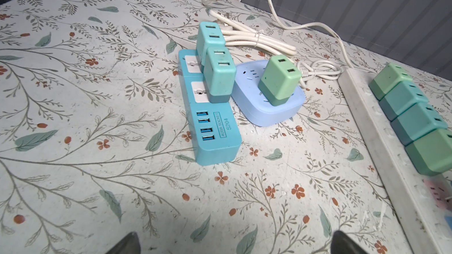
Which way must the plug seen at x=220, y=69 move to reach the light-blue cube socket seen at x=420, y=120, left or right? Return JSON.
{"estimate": "right"}

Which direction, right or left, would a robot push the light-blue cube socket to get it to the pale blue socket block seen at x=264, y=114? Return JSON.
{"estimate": "left"}

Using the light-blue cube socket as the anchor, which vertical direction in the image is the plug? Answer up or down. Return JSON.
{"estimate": "up"}

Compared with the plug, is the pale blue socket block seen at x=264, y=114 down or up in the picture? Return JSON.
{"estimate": "down"}

